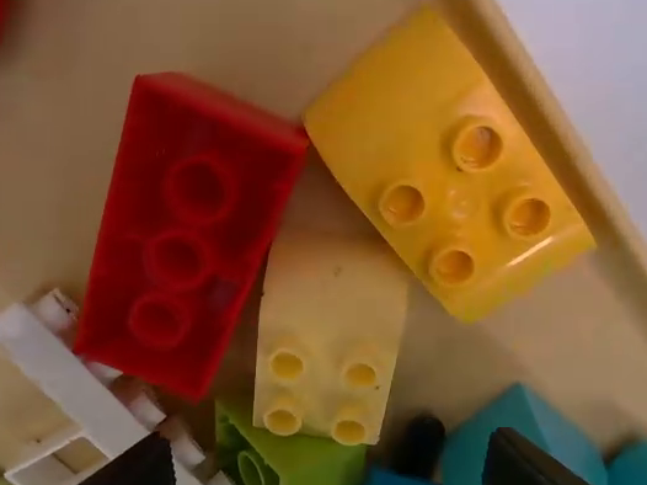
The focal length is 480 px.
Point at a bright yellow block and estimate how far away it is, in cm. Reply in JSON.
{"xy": [428, 120], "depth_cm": 8.6}
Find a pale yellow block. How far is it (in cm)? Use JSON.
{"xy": [331, 293], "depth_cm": 10.8}
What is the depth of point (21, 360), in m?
0.105
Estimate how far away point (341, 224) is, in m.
0.116
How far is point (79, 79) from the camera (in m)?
0.108
